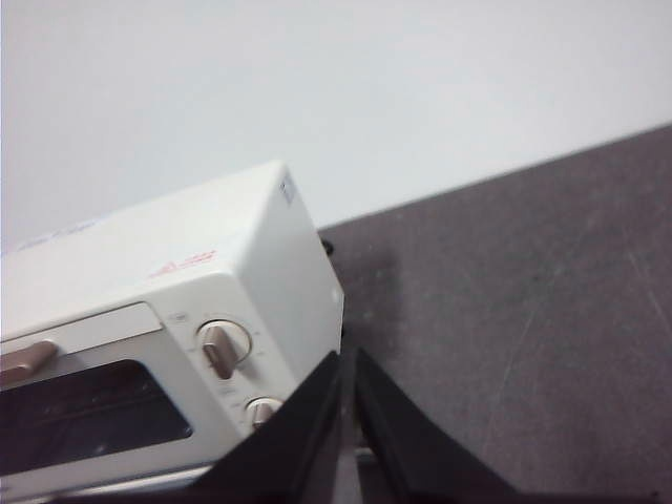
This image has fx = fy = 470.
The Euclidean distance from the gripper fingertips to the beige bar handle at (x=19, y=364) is 28 centimeters.
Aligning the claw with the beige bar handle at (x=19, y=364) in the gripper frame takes 21 centimeters left and 10 centimeters down.
